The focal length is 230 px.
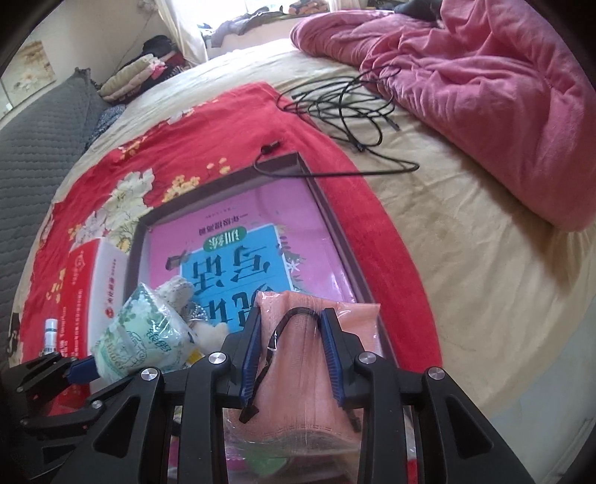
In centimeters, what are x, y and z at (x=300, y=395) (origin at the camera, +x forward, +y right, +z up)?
(9.3, 0.3, -6.6)

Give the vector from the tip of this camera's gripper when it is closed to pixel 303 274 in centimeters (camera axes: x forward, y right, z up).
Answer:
(7.1, 0.7, 1.9)

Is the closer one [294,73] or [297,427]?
[297,427]

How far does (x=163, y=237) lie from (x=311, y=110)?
0.325 m

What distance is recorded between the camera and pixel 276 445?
8.5cm

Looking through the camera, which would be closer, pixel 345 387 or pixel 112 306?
pixel 345 387

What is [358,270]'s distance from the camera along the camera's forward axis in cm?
16.3

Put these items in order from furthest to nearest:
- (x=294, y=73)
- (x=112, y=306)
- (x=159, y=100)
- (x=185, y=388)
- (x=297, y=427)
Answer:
(x=159, y=100)
(x=294, y=73)
(x=112, y=306)
(x=297, y=427)
(x=185, y=388)

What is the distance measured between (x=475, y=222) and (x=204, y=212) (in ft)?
1.044

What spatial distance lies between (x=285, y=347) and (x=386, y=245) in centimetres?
12.7

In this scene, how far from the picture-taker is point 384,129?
0.302 m

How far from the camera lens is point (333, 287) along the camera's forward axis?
7.46 inches

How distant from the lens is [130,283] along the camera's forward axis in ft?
0.685

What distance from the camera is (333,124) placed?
0.310m

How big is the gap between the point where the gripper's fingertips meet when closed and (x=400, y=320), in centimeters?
8.6

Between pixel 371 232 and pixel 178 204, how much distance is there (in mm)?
226

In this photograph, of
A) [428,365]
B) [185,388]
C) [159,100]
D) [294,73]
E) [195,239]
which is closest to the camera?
[185,388]

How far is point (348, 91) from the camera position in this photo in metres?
0.389

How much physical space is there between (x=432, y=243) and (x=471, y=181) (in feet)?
0.429

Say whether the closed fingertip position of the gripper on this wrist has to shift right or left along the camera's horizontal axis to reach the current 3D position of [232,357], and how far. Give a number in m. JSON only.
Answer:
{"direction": "left", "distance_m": 0.024}

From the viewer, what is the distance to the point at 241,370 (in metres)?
0.073

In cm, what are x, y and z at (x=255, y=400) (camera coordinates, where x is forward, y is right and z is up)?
(9.2, -1.8, -6.9)

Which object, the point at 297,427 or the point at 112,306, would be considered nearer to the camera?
the point at 297,427

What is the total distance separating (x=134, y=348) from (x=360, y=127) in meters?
0.384

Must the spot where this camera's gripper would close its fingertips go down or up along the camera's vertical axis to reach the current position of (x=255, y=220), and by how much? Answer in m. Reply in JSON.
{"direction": "up", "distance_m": 0.073}

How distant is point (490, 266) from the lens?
0.169 metres

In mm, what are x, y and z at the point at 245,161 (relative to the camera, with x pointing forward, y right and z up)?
(307, -69, 134)
